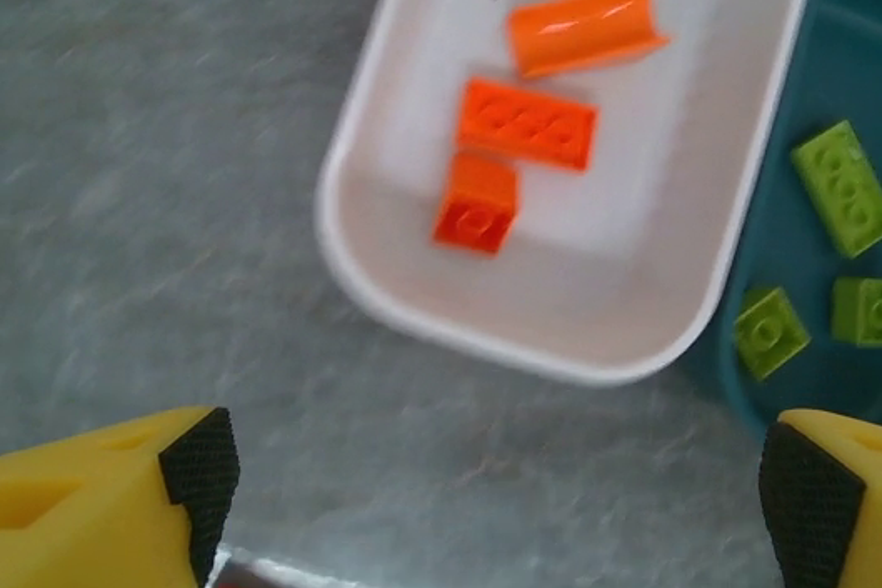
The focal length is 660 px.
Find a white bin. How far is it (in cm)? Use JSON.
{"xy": [699, 130], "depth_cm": 30.6}
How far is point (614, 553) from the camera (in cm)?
31.7
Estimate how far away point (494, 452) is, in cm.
30.7
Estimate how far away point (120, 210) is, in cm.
27.8
